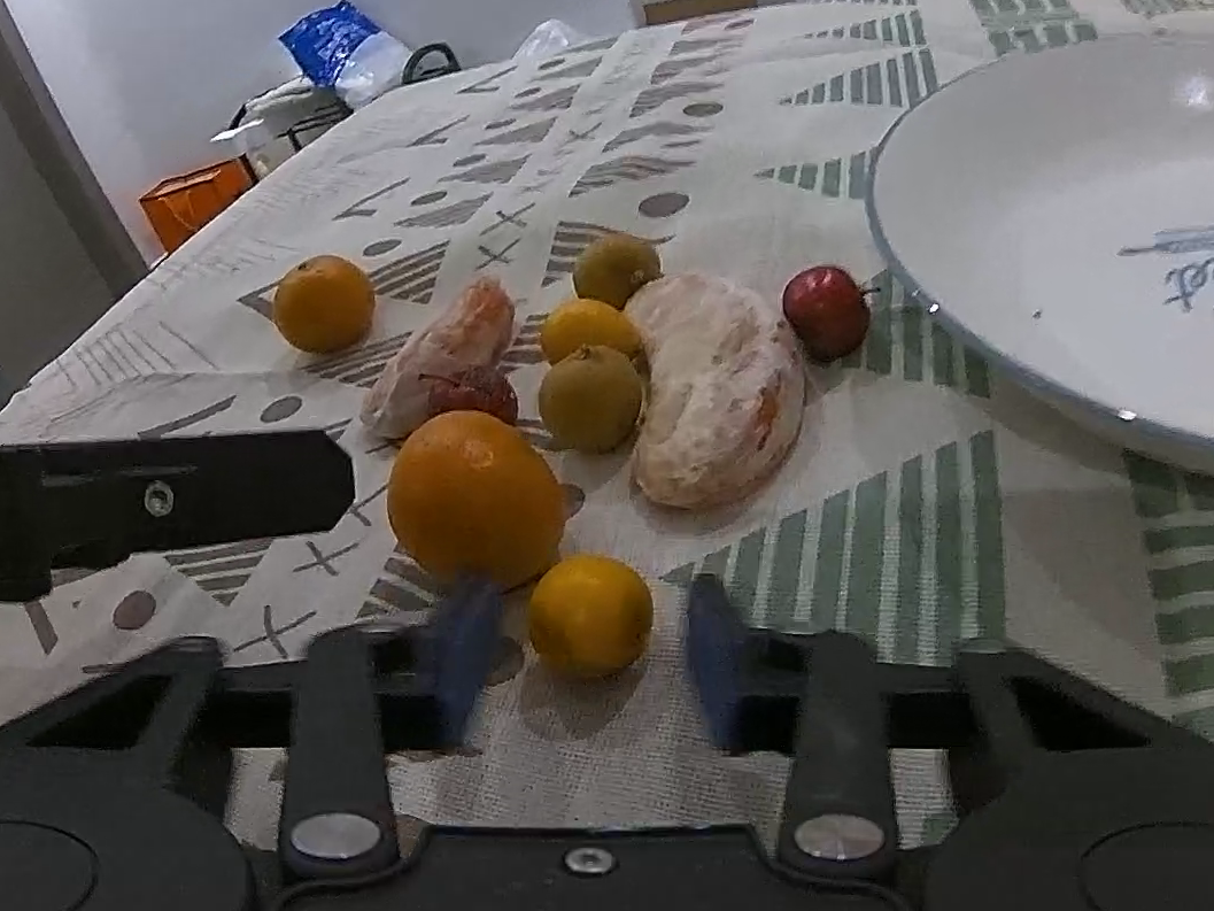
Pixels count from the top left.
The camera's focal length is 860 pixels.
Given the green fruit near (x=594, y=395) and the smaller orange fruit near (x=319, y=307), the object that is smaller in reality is the green fruit.
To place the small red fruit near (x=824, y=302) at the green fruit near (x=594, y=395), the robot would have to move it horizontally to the left in the image.
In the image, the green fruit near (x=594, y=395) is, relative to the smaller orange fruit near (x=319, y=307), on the right.
